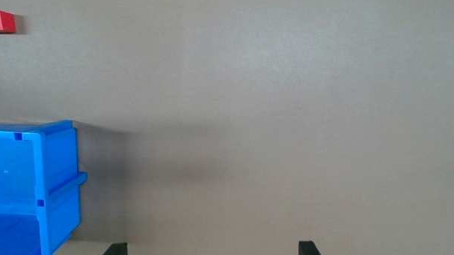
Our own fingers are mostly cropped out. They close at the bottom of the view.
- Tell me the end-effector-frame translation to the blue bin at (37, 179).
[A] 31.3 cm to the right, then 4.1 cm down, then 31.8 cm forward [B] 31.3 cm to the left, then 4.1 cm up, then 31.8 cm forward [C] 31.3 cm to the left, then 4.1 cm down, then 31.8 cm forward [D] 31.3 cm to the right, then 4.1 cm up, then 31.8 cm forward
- C
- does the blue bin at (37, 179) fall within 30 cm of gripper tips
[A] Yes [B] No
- B
